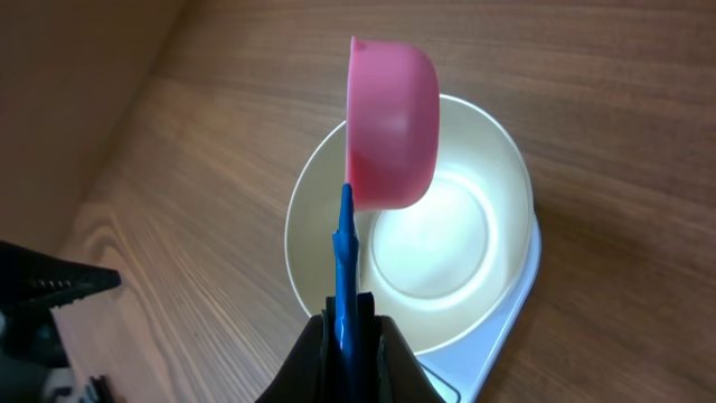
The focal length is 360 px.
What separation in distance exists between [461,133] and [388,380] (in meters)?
0.212

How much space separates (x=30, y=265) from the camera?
8.89 inches

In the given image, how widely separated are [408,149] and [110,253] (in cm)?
68.9

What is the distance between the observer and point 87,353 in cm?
58.4

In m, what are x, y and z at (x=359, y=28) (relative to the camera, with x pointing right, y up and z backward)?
(0.007, 0.211, -0.442)

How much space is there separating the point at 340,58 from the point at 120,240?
1.633 ft

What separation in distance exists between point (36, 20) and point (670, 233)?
0.933 meters

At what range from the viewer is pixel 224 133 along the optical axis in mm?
542

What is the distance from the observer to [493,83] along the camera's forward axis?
323 millimetres

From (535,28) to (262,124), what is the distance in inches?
13.37

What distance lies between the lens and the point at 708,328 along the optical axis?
0.678ft

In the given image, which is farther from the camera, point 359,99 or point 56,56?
point 56,56

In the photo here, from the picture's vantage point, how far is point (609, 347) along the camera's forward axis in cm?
22.8

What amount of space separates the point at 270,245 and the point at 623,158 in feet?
1.122

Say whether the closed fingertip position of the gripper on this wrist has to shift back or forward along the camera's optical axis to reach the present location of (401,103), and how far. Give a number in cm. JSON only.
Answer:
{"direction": "forward", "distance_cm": 3.2}

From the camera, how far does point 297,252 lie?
26.6 centimetres

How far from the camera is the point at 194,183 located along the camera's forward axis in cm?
54.8

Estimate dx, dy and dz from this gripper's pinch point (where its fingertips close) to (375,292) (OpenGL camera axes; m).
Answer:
(0.017, -0.037, -0.188)

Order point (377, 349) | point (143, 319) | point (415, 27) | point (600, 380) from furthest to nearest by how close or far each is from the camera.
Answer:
point (143, 319), point (415, 27), point (600, 380), point (377, 349)

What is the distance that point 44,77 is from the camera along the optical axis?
0.673 m

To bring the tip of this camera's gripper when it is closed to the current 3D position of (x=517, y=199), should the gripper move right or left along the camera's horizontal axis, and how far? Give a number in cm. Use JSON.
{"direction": "right", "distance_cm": 9.7}

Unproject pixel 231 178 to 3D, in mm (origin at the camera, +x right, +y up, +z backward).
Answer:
(-170, 31, -501)

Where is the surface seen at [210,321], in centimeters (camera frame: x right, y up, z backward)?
(-17.5, -14.8, -44.1)

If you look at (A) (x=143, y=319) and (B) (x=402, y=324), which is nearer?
(B) (x=402, y=324)

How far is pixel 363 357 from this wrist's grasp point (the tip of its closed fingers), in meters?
0.018

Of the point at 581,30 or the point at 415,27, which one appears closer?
the point at 581,30

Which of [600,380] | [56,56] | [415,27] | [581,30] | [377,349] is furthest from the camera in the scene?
[56,56]
